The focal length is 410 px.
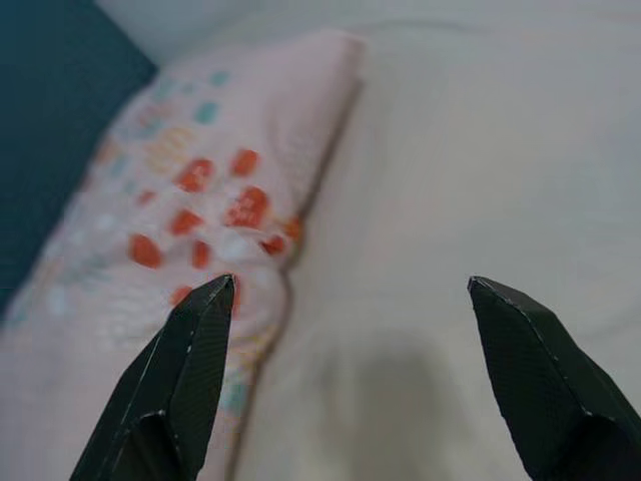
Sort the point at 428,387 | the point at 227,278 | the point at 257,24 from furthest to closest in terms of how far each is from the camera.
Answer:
1. the point at 257,24
2. the point at 428,387
3. the point at 227,278

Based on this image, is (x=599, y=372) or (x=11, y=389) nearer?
(x=599, y=372)

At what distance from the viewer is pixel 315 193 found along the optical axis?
532 millimetres

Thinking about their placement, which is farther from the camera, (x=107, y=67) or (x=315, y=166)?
(x=107, y=67)

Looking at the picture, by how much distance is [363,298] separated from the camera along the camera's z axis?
15.44 inches

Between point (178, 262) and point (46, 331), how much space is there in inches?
7.12

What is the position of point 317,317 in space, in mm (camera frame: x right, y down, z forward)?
(-4, 82, 410)

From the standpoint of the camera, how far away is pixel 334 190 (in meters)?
0.52

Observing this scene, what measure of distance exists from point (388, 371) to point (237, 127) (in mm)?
287

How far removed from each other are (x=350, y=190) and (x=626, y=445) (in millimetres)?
442

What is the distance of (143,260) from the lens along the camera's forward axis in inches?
15.11

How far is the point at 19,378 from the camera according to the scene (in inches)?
16.23

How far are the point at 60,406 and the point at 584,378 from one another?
44.2 cm

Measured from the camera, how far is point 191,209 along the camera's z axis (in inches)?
15.33

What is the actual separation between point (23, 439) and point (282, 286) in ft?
0.90

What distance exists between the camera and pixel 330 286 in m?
0.43

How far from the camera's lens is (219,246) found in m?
0.38

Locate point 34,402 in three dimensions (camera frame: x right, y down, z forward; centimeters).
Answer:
(-27.6, 15.9, 38.8)

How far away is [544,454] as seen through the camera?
7.9cm

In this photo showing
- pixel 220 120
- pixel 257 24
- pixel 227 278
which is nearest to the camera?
pixel 227 278

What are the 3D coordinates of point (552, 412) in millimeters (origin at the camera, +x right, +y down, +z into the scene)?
(43, 33, 76)

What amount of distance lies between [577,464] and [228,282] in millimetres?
85

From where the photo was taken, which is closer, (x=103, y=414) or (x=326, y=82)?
(x=103, y=414)
